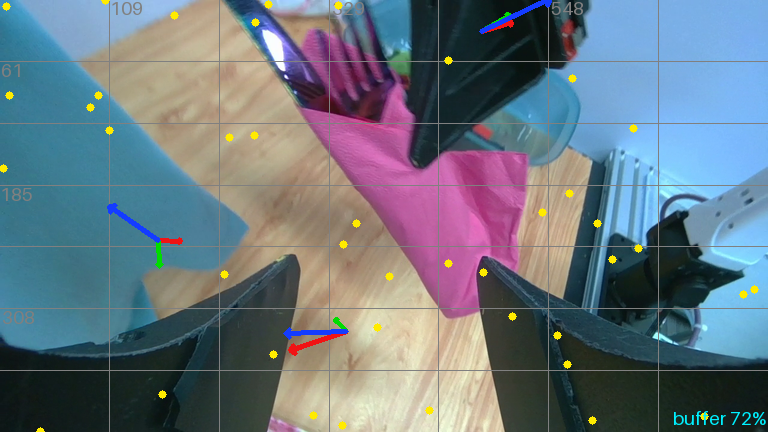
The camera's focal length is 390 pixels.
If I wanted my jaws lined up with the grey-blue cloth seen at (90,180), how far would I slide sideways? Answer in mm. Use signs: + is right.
-136
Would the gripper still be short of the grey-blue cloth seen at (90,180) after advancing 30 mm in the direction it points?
Yes.
